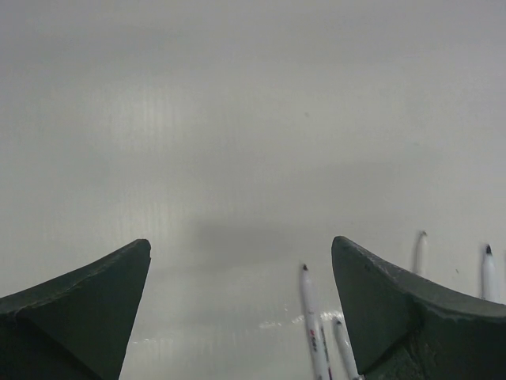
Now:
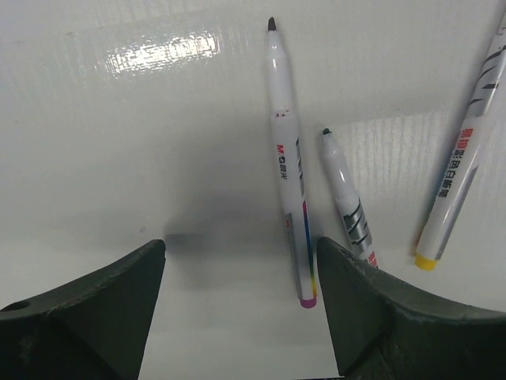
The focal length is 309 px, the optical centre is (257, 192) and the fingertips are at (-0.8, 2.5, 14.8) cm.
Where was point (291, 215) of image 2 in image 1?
[321, 377]
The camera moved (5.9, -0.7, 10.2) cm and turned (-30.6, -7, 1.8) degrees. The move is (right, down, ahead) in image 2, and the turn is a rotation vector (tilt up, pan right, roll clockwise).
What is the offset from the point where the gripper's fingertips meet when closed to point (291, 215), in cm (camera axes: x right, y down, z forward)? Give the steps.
Match in image 1: (321, 377)
Lens distortion: small
With the camera's turn undone = (321, 377) rotated by (30.6, 7, -1.8) degrees = (353, 194)
Shift in x = 353 - 291 = 62 px
Pixels from centre = 353 - 257 = 96 px
Depth = (focal length * move right - pixels from centre * move ahead) / shift = (309 * 5.9 - 96 * 10.2) / 62 = (1823.1 - 979.2) / 62 = 843.9 / 62 = 13.6 cm
Right of the camera = (x - centre x) * depth / focal length = (291 - 257) * 13.6 / 309 = 1.5 cm
Down from the camera = (y - centre y) * depth / focal length = (215 - 192) * 13.6 / 309 = 1.0 cm
From the fingertips = (right, down, depth) - fingertips = (1.5, 1.0, 13.6) - (-0.8, 2.5, 14.8) = (2.3, -1.5, -1.2) cm
Would closing now pinch that exact spot? no
